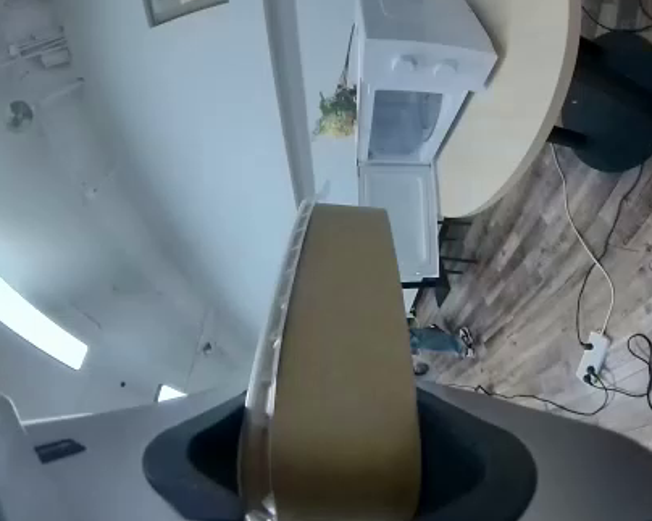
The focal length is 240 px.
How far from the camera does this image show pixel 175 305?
2.702 meters

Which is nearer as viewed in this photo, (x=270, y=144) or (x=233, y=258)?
(x=270, y=144)

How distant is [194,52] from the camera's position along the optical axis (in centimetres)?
112.0

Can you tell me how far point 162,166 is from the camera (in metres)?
1.753

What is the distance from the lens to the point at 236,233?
234.3 centimetres

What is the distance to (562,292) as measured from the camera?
842 millimetres

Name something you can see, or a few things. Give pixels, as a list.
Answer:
- container [336, 362]

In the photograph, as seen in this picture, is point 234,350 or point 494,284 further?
point 234,350

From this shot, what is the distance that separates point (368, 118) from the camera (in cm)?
52.2

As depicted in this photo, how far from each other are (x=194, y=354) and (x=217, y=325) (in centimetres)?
57.5

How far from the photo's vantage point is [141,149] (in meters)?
1.617

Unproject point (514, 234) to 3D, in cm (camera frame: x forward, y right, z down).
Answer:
(121.7, 111.6, -15.5)

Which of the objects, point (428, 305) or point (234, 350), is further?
point (234, 350)

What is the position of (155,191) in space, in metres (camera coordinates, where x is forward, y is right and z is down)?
(1.942, -1.564, -0.633)

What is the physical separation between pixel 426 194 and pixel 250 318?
359.3 centimetres

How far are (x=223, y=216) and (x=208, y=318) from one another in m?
1.841

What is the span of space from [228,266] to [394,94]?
2551mm

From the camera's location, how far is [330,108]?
22.40 inches
